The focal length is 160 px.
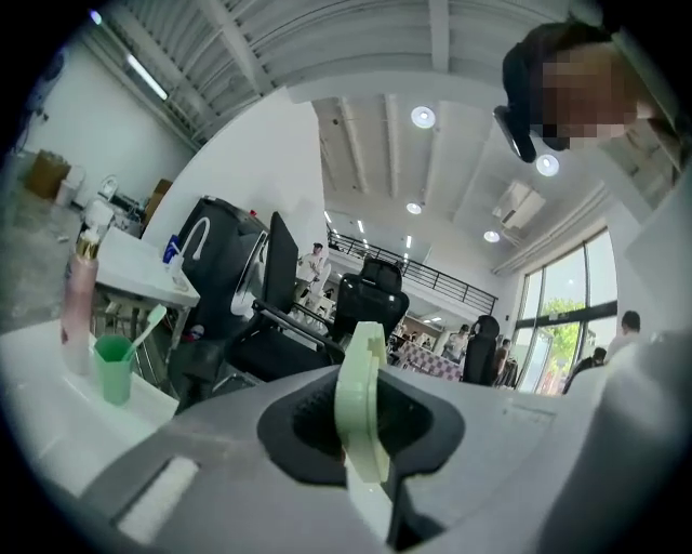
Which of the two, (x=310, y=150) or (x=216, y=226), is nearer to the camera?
(x=216, y=226)

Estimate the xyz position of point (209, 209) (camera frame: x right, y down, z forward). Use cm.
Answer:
(-107.2, -55.3, 94.8)

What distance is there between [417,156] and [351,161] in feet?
8.175

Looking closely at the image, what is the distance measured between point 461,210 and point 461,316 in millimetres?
3788

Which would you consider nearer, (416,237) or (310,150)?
(310,150)

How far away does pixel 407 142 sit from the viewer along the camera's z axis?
4.038m

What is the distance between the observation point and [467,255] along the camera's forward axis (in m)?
5.468

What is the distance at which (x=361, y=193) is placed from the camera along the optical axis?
650.6 centimetres

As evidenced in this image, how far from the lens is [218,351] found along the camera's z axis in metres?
0.965

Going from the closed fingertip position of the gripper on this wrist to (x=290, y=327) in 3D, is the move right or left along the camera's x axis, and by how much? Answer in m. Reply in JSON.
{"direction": "left", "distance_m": 0.200}

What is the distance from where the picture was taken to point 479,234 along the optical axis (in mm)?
5163

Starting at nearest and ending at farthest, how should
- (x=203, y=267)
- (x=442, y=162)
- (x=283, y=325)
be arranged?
1. (x=283, y=325)
2. (x=203, y=267)
3. (x=442, y=162)

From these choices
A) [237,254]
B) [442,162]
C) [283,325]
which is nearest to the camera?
[283,325]

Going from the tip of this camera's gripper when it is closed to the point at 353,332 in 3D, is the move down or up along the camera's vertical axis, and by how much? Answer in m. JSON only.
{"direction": "down", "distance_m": 0.263}

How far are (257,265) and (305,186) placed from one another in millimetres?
2406

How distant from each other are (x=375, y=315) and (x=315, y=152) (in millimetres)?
3419

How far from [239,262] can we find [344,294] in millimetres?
849

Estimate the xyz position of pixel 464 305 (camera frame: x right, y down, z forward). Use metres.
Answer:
(3.977, 0.824, 4.990)

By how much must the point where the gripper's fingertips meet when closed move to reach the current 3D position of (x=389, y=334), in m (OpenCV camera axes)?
(0.225, 0.260, 0.815)

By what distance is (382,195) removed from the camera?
20.449ft

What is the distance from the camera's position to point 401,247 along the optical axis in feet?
21.793

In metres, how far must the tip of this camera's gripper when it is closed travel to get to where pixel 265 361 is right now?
0.577

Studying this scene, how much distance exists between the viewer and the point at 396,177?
5376 millimetres

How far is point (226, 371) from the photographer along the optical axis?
835mm

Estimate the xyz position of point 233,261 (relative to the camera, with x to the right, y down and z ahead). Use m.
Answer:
(-0.873, -0.155, 1.055)

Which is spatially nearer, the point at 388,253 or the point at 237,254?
the point at 237,254

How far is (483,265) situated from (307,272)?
6.386 metres
